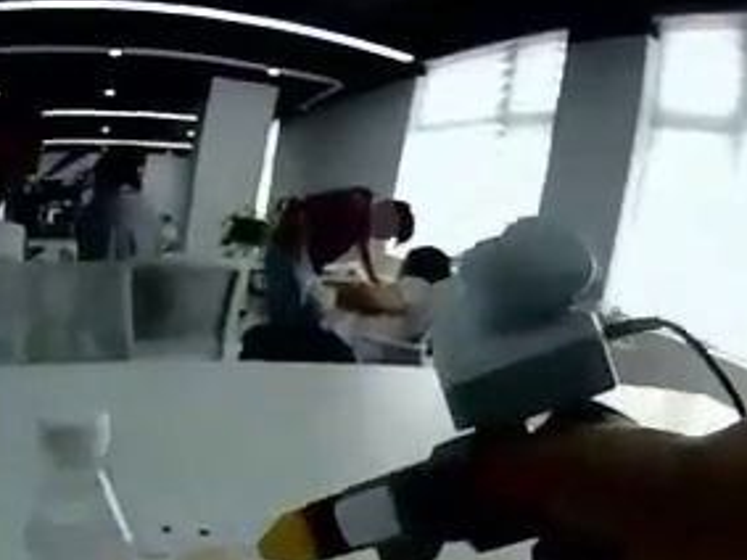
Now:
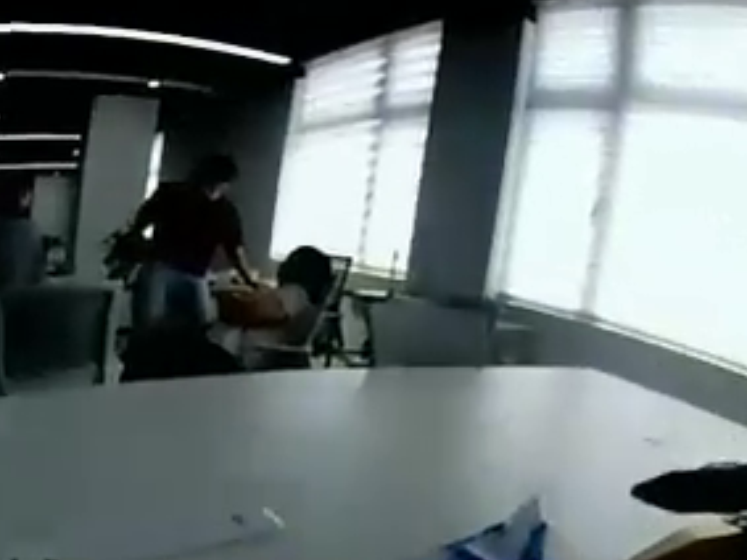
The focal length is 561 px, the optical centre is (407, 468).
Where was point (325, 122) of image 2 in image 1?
[447, 123]
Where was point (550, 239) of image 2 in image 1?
[671, 257]
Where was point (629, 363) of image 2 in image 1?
[736, 390]
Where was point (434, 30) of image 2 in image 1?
[559, 39]
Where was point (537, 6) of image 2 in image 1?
[659, 24]
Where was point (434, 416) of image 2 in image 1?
hidden
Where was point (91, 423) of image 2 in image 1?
[231, 398]
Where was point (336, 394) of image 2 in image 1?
hidden
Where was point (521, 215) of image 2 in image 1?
[641, 232]
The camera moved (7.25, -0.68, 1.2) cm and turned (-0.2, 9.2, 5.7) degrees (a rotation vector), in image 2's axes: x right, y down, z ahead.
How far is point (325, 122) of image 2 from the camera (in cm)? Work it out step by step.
Match in image 1: (447, 123)
Lens distortion: too large to triangulate
Estimated depth ≈ 365.6 cm
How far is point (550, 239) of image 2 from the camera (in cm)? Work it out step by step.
Match in image 1: (671, 257)
Lens distortion: too large to triangulate
Estimated depth ≈ 256.9 cm
